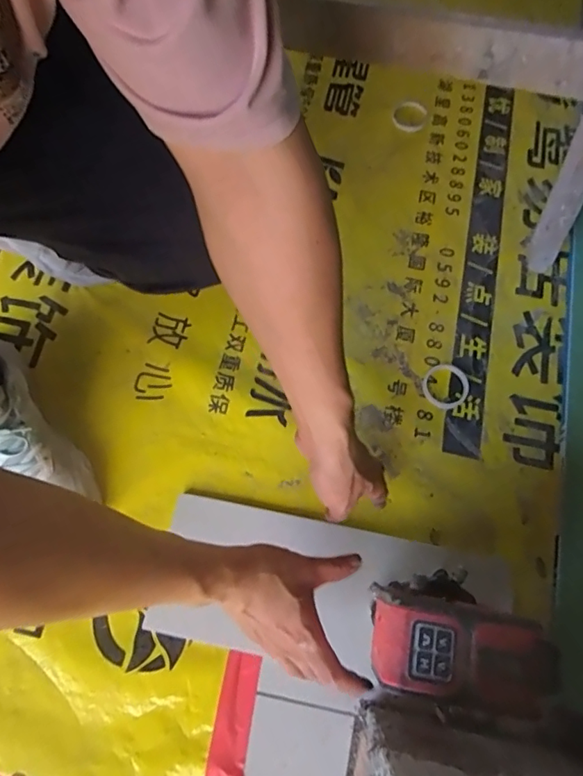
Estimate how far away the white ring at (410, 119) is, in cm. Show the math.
Endpoints: (392, 116), (427, 116)
True size ≈ 5.7 cm
Size in pixels = 427 − 392 = 35 px
Focal length ≈ 510 px
Distance = focal length × true size ÷ size in pixels = 510 × 5.7 ÷ 35 = 83.1 cm
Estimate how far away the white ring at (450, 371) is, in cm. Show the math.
Endpoints: (421, 387), (469, 387)
True size ≈ 6.3 cm
Size in pixels = 469 − 421 = 48 px
Distance = focal length × true size ÷ size in pixels = 510 × 6.3 ÷ 48 = 66.9 cm
